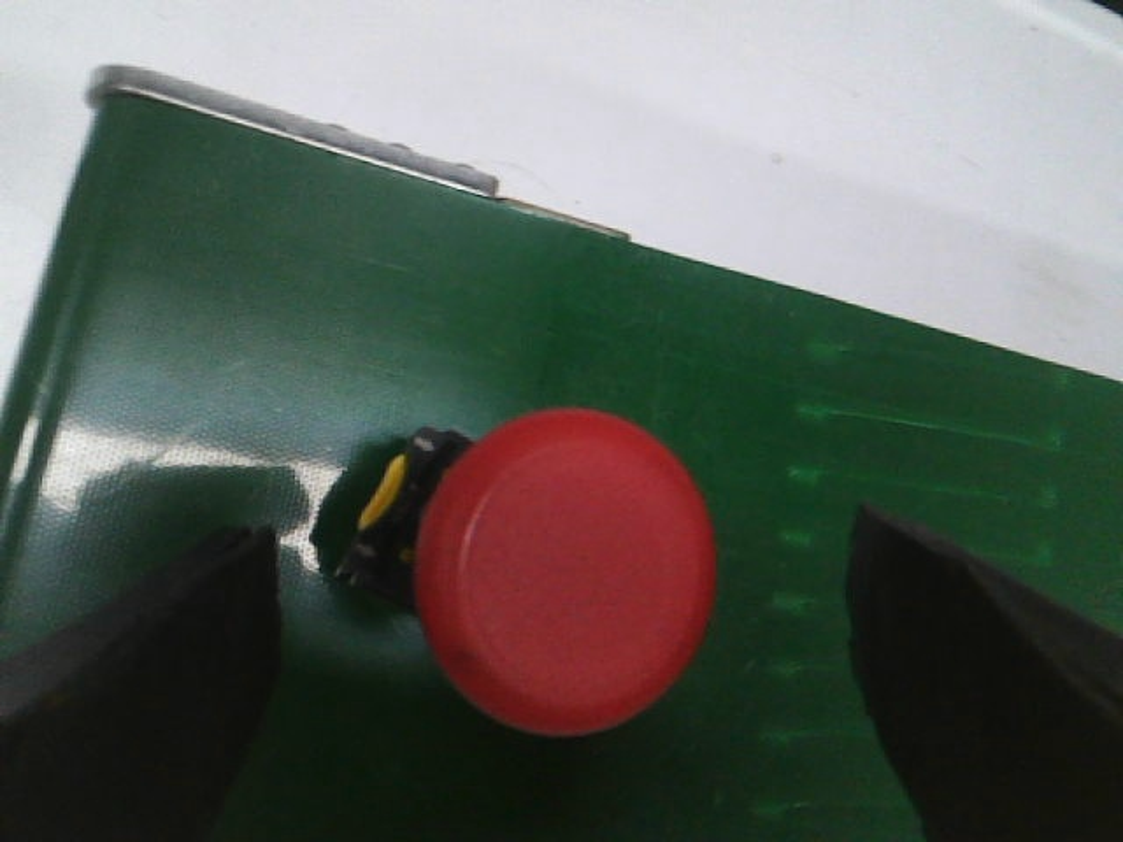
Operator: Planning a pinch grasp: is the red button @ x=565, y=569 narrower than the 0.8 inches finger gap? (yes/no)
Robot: no
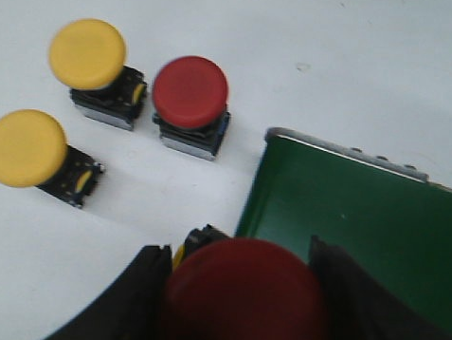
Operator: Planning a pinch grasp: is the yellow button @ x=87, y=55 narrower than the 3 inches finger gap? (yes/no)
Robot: yes
